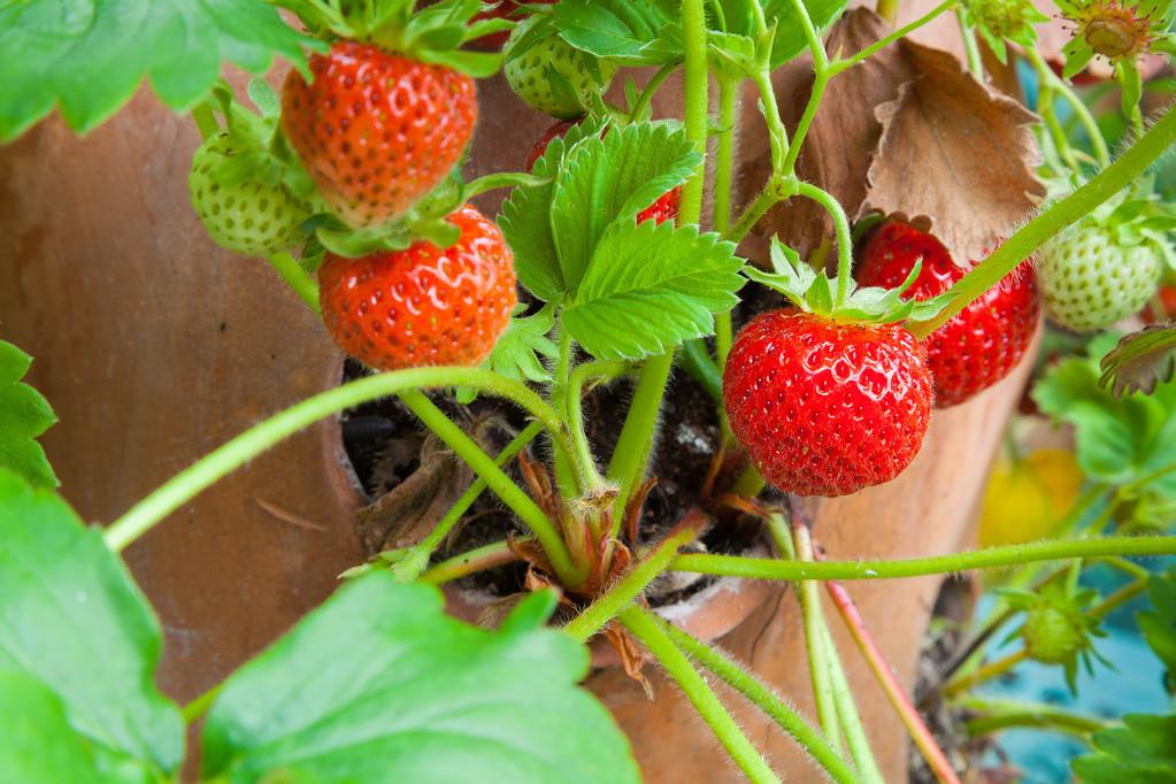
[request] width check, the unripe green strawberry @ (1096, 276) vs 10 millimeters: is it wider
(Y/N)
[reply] Y
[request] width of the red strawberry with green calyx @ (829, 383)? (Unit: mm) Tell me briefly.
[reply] roughly 35 millimeters
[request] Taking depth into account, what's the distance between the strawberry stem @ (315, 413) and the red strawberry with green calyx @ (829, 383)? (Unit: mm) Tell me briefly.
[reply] About 93 millimeters, straight-line.
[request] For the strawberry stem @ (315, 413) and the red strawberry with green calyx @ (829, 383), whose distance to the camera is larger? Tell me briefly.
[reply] The red strawberry with green calyx, by depth.
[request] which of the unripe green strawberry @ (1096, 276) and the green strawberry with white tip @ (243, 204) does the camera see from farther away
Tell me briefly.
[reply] It's the unripe green strawberry.
